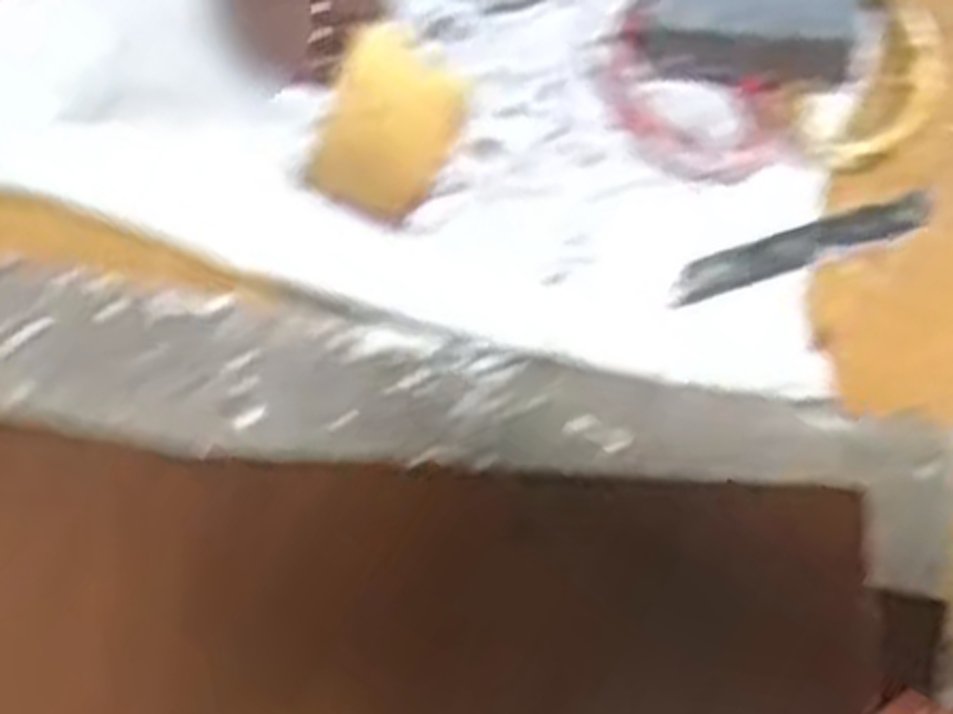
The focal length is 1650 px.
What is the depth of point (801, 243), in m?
0.573
